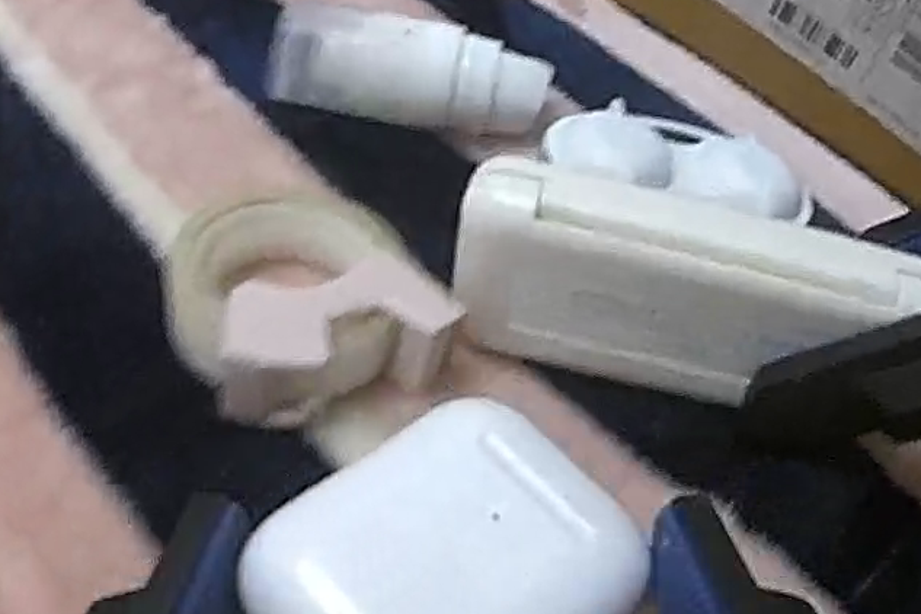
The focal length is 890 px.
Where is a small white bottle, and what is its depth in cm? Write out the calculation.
Location: (393, 69)
Opposite edges: (273, 48), (545, 94)
Size in pixels = sqrt((545 - 273)^2 + (94 - 48)^2) = 276 px
Actual size: about 6.0 cm
Depth = focal length * actual size / size in pixels = 890 * 6.0 / 276 = 19.3 cm
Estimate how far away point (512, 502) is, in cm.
11.9
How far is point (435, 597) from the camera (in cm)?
10.7
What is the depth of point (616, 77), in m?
0.231
